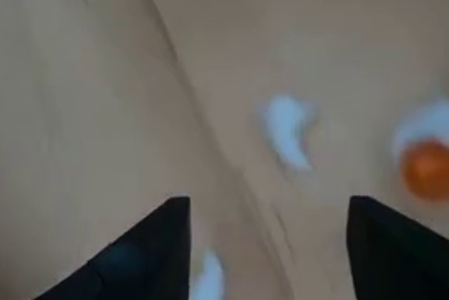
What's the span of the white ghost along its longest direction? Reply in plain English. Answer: It's 0.030m long.
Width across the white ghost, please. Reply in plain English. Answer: About 0.018m, judging by the image.
